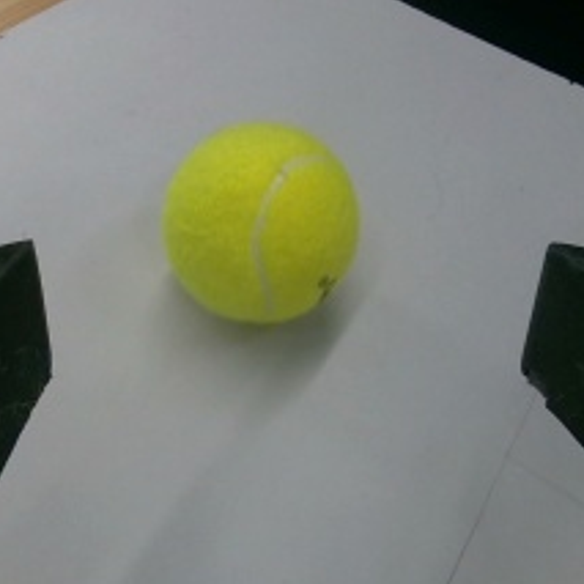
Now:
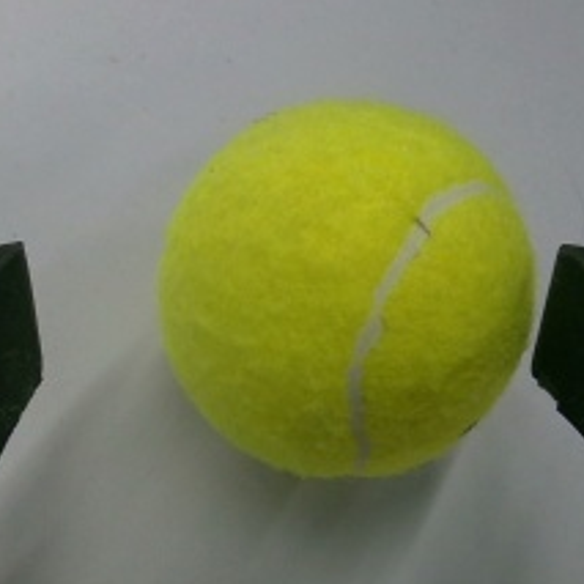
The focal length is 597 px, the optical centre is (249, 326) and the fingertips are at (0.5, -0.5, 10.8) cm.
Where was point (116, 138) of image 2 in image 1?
[132, 161]
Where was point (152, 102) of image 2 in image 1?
[154, 139]
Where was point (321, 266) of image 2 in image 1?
[236, 193]
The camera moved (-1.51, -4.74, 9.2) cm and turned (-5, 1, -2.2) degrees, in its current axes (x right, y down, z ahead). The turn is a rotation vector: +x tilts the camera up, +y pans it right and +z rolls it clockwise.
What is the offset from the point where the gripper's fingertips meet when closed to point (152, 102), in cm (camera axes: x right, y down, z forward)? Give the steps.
Match in image 1: (154, 139)
Lens distortion: small, but the shift is too small to rely on once the turn is undone
Depth ≈ 17.5 cm
Right of the camera = (x - centre x) * depth / focal length = (152 - 249) * 17.5 / 597 = -2.8 cm
Down from the camera = (y - centre y) * depth / focal length = (102 - 326) * 17.5 / 597 = -6.6 cm
Offset = (right, down, depth) - fingertips = (-2.8, -6.6, 17.5) - (0.5, -0.5, 10.8) = (-3.3, -6.1, 6.7) cm
Between the fingers? no
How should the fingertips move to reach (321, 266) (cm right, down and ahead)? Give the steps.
Match in image 1: (236, 193)
Lens distortion: small
With the camera's turn undone = (236, 193) rotated by (5, -1, 2.2) degrees = (231, 136)
Parallax in y = 136 - 266 = -130 px
Pixels from centre = 136 - 326 = -190 px
Depth = (focal length * move down - pixels from centre * move ahead) / parallax = (597 * (-4.74) - (-190) * 9.2) / (-130) = (-2829.78 - (-1748)) / (-130) = -1081.78 / (-130) = 8.3 cm
Right of the camera = (x - centre x) * depth / focal length = (321 - 249) * 8.3 / 597 = 1.0 cm
Down from the camera = (y - centre y) * depth / focal length = (266 - 326) * 8.3 / 597 = -0.8 cm
Offset = (right, down, depth) - fingertips = (1.0, -0.8, 8.3) - (0.5, -0.5, 10.8) = (0.5, -0.3, -2.5) cm
Between the fingers? maybe
